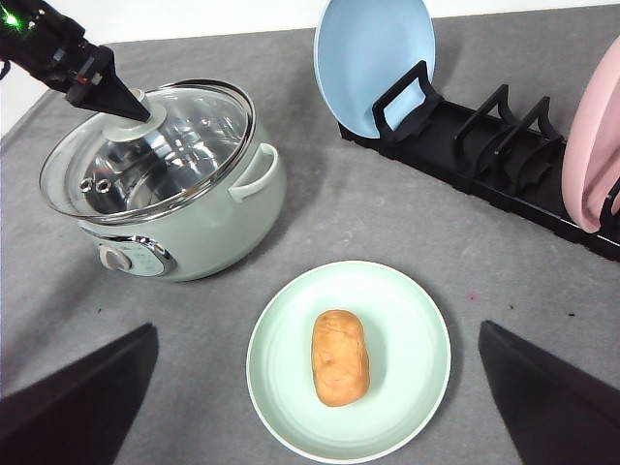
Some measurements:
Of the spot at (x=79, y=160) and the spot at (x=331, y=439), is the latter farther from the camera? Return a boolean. false
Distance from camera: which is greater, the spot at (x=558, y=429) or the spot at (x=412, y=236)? the spot at (x=412, y=236)
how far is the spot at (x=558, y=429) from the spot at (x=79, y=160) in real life 57.4 cm
